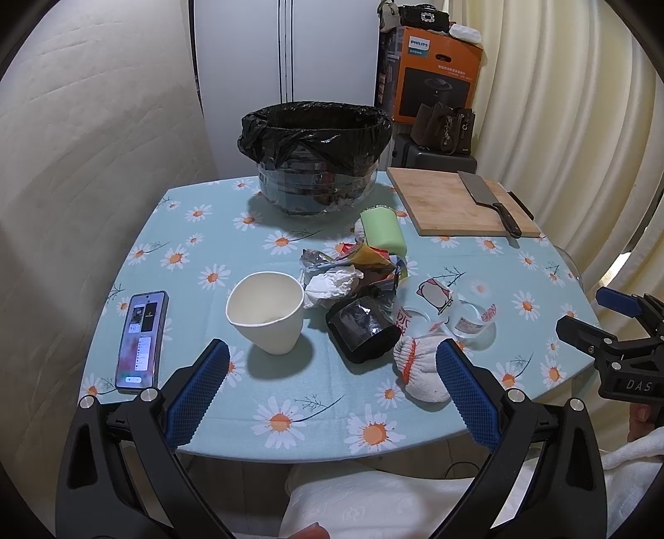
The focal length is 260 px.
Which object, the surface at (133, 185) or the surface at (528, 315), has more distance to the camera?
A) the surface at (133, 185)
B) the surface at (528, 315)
A
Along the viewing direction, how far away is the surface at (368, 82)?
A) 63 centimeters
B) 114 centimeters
B
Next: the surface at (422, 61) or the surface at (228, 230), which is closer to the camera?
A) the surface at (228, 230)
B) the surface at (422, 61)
A
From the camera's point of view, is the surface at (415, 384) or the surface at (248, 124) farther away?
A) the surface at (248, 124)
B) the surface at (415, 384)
A
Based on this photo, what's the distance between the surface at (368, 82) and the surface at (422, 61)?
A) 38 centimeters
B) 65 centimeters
A
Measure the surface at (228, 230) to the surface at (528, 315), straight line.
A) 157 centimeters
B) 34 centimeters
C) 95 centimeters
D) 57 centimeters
D
